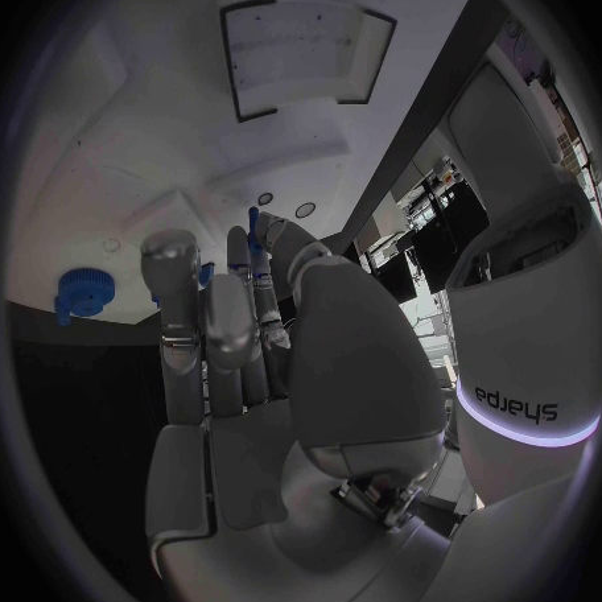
**Is the gap between the camera and the surface at (421,164) smaller than 1400 millimetres? Write 1 for yes and 0 for no.**
1

**In this image, is the surface at (386,226) over 2000 millimetres away from the camera? Write 1 for yes and 0 for no.**
0

**Next: depth of the surface at (399,140) minus depth of the surface at (168,202). Measure in millimetres. A rough figure will do.**
roughly 40 millimetres

**What's the 3D distance the surface at (205,182) to the surface at (368,114) (millimetres)? A rough figure will do.**
roughly 118 millimetres

